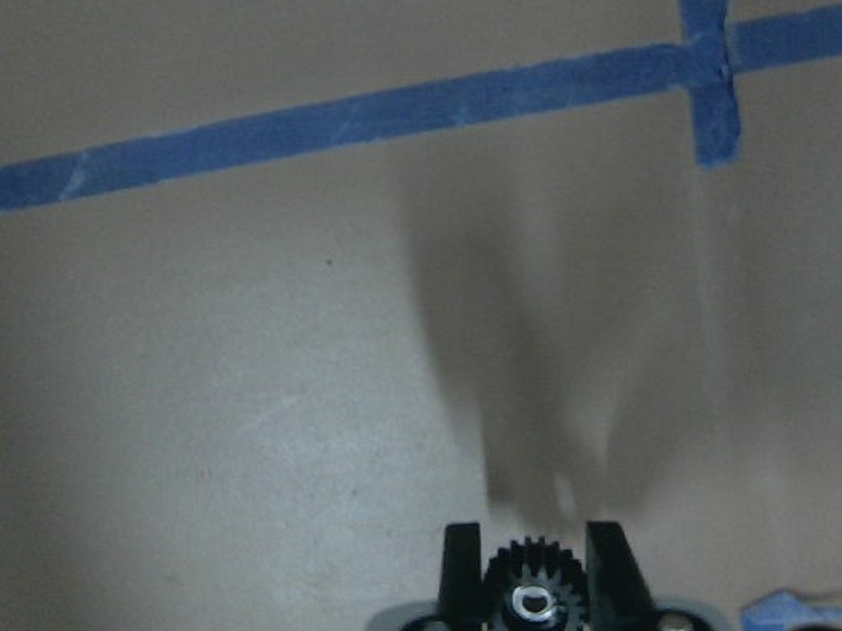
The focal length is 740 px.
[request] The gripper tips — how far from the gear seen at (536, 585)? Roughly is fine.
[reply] 2 cm
